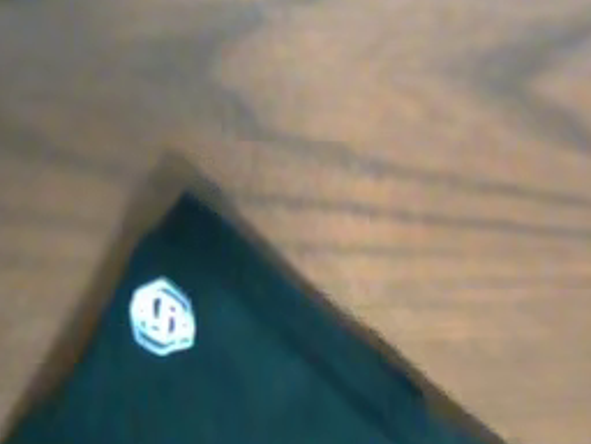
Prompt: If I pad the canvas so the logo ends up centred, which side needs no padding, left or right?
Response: right

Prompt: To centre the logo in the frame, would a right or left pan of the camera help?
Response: left

